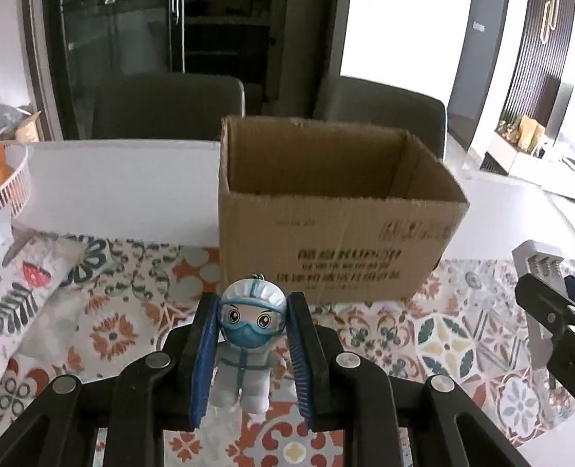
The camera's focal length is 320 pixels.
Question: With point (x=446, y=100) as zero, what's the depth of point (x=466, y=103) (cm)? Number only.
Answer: 164.3

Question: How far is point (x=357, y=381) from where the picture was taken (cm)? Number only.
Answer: 7.0

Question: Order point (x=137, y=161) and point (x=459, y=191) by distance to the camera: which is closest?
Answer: point (x=459, y=191)

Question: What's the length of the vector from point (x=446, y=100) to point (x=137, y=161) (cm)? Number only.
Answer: 148.7

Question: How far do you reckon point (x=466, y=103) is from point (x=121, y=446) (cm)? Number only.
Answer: 395.8

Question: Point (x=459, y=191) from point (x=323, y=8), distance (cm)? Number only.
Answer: 140.1

